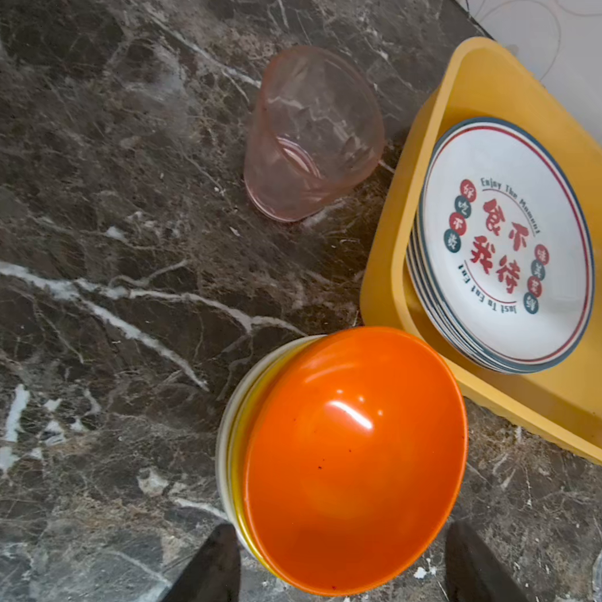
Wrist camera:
Choose right or left: where are the gripper jaws relative to the orange bowl seen at (355, 455) in the photo?
1: left 2: right
Answer: 1
are the fingers sitting to the left of the white plate seen at (508, 259)?
1: No 2: Yes
Answer: 2
If the robot picked up the white plate seen at (508, 259) and set it down at the orange bowl seen at (355, 455), would the object move farther from the camera or closer to the camera?
1: farther 2: closer
Answer: 2
As the frame is displayed, does the orange bowl seen at (355, 455) sit down or up from the white plate seen at (508, 259)?
1: up 2: down
Answer: 2
